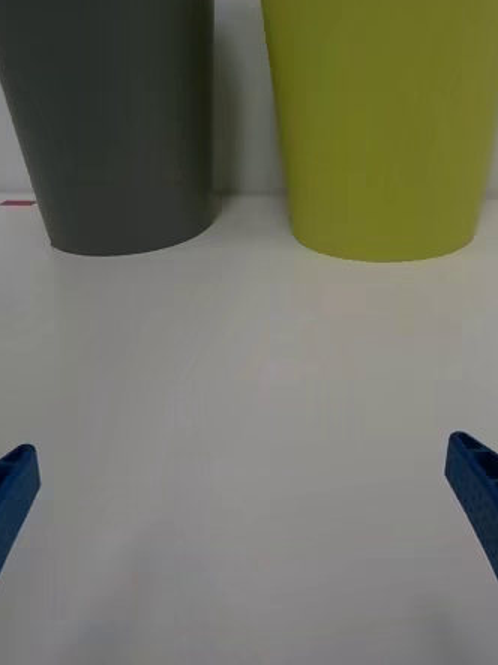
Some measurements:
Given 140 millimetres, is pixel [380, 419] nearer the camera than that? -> No
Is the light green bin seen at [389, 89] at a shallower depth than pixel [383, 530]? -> No
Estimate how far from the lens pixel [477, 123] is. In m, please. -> 0.409 metres.
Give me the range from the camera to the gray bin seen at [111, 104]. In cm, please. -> The depth is 43.2 centimetres.
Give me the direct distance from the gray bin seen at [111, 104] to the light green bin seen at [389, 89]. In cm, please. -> 20.5 centimetres
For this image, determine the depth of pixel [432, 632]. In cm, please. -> I'd estimate 19.4 centimetres.
